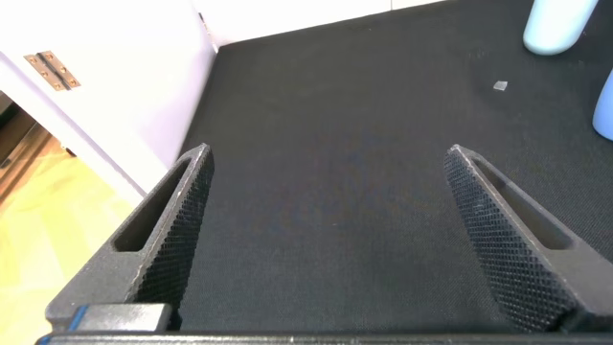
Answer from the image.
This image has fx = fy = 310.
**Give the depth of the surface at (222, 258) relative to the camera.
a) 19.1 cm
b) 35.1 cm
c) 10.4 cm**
b

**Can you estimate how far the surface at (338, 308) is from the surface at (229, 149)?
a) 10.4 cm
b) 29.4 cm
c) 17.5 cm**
b

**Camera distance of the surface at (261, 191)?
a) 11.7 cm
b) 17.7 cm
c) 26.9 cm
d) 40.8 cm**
d

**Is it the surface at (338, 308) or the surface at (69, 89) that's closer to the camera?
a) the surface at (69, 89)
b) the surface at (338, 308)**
b

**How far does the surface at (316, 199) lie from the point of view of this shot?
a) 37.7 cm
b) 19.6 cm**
a

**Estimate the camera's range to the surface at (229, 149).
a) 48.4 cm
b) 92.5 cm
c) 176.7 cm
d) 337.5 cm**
a

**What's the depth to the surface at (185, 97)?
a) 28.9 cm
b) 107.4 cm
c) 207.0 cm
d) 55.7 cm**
d

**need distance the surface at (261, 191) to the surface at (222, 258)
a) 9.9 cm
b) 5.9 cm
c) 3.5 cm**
a

